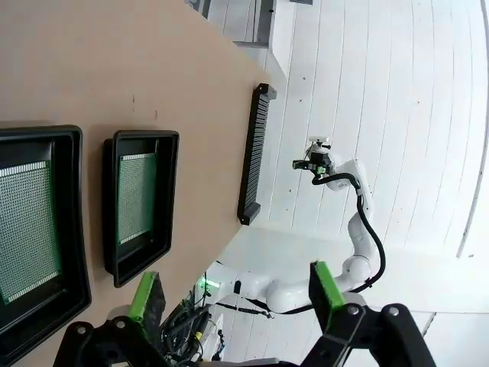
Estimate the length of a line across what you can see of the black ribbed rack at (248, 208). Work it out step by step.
Physical size ~ 47.6 cm
Edges: (245, 224), (265, 84)
Size in pixels = sqrt((265 - 245)**2 + (224 - 84)**2) = 141 px
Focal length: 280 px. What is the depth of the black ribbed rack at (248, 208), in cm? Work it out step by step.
Depth = focal length * physical size / size in pixels = 280 * 47.6 / 141 = 94.5 cm
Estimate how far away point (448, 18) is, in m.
1.50
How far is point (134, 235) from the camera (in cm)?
36.7
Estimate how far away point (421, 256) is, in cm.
184.5
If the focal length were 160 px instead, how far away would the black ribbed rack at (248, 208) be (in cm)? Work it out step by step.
Depth = focal length * physical size / size in pixels = 160 * 47.6 / 141 = 54.0 cm
